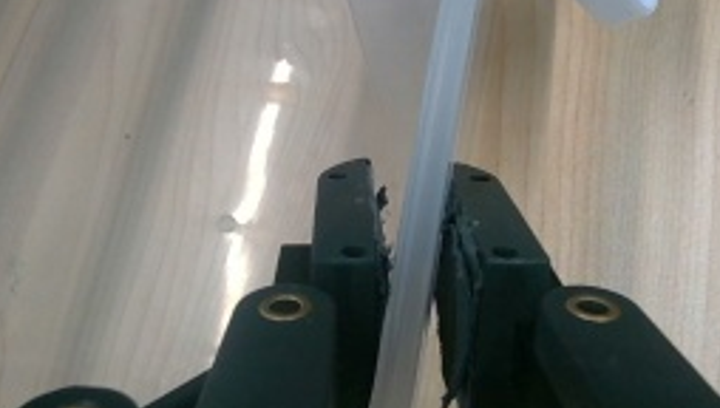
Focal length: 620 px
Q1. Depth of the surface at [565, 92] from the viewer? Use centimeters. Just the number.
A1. 19.3

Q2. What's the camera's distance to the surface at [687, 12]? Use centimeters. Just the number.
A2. 19.6

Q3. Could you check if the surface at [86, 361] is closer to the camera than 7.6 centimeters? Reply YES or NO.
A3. NO

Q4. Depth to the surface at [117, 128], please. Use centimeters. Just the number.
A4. 21.5

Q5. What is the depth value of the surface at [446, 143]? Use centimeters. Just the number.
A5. 9.4

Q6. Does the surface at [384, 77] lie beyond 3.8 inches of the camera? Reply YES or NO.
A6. YES

